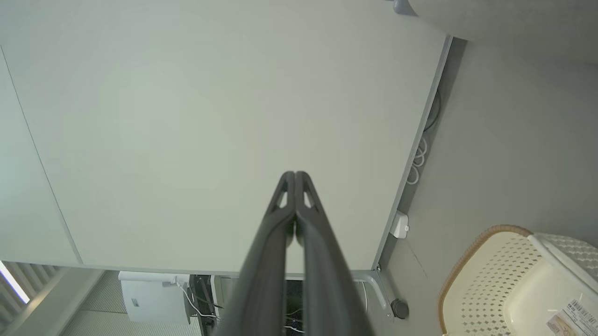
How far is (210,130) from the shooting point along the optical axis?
65.1 cm

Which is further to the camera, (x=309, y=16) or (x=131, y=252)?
(x=131, y=252)

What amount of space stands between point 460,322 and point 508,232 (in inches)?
9.61

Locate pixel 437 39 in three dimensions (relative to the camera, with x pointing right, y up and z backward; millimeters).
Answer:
(368, 332, -581)

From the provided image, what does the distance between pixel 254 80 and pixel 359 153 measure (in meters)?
0.377

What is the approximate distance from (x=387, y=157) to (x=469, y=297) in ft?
1.359

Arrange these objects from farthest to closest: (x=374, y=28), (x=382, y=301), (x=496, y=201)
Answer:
(x=382, y=301) → (x=374, y=28) → (x=496, y=201)

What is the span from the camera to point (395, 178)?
2.508ft

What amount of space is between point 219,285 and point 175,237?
0.324 meters

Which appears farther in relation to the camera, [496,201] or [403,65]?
[403,65]

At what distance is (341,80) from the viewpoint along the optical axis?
61.1 cm

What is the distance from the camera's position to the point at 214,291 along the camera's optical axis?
95.9cm

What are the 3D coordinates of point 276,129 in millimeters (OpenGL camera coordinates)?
(-57, 107, -660)

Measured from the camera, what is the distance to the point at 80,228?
0.785 meters

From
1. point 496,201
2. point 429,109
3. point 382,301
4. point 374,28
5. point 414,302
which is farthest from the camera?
point 382,301

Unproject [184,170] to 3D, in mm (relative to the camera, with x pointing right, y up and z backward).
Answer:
(-346, -13, -705)

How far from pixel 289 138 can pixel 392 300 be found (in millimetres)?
782

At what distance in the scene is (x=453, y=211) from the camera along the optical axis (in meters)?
0.634

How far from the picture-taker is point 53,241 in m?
0.816

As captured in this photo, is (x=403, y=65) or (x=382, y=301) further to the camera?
(x=382, y=301)

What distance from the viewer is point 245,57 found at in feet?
1.875

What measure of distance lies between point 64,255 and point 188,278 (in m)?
0.483

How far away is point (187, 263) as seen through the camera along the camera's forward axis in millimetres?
882
